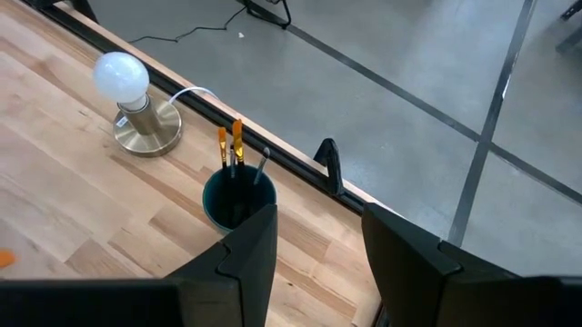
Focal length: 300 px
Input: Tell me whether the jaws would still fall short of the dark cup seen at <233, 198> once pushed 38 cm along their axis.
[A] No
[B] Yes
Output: A
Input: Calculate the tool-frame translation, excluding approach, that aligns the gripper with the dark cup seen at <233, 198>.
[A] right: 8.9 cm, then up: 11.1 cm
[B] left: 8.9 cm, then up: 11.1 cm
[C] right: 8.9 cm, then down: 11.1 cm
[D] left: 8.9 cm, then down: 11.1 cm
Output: D
